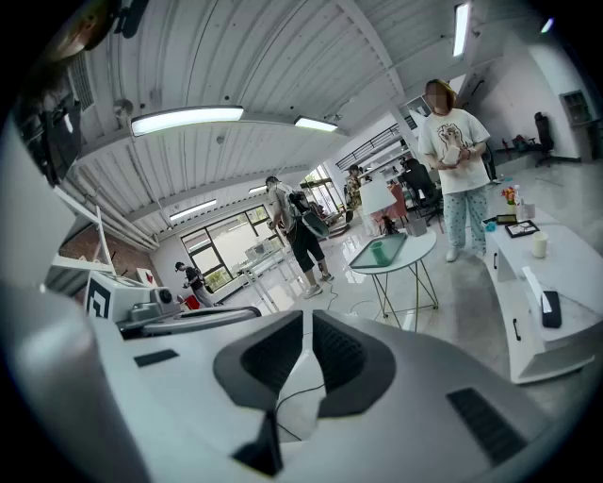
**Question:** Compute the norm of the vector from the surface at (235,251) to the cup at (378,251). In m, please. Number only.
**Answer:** 4.6

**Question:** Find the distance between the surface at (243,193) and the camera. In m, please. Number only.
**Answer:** 4.2

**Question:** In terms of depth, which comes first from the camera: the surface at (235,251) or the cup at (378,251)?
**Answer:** cup at (378,251)

